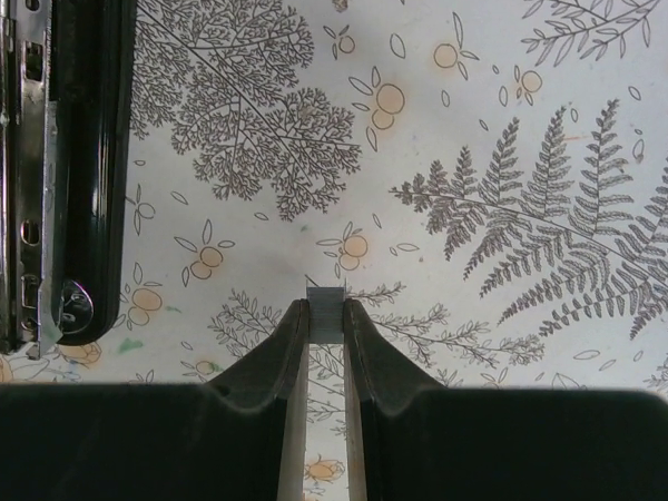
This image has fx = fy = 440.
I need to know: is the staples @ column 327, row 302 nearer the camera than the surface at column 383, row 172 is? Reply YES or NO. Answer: YES
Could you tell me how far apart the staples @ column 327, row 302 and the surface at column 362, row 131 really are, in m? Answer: 0.067 metres
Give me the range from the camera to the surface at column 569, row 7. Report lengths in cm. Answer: 15.1 centimetres
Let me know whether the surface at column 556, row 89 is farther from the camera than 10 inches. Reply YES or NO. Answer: NO
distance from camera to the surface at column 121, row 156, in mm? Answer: 161 millimetres
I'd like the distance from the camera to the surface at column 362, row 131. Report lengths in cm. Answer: 16.5 centimetres
